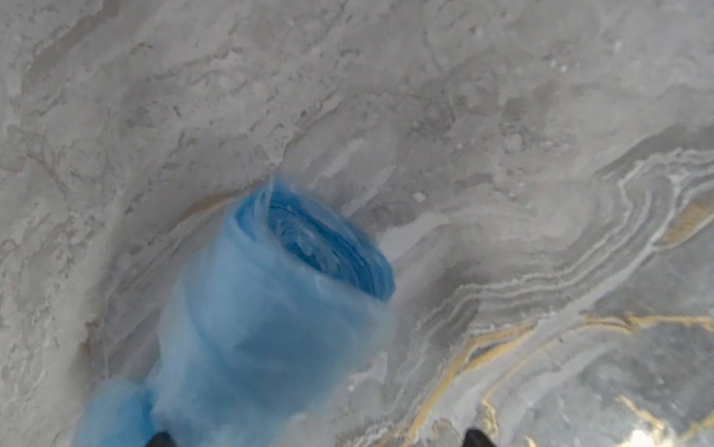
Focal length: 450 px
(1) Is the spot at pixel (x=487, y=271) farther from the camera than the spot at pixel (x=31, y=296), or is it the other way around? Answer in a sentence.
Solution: Depth comparison of the spot at pixel (x=487, y=271) and the spot at pixel (x=31, y=296): the farther is the spot at pixel (x=31, y=296).
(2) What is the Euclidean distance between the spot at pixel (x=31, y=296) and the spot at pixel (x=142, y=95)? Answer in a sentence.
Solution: The distance separating the spot at pixel (x=31, y=296) and the spot at pixel (x=142, y=95) is roughly 74 mm.
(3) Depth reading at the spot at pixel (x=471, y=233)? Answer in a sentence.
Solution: The spot at pixel (x=471, y=233) lies at roughly 112 mm from the camera.
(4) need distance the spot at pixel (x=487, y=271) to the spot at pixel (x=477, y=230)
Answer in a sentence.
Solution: As the crow flies, the spot at pixel (x=487, y=271) to the spot at pixel (x=477, y=230) is 10 mm.
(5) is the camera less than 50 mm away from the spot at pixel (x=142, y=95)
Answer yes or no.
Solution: No.
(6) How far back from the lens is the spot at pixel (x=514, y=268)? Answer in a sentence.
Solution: The camera's distance to the spot at pixel (x=514, y=268) comes out to 112 mm.
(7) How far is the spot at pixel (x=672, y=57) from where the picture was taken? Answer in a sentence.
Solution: From where the picture was taken, the spot at pixel (x=672, y=57) is about 98 mm away.
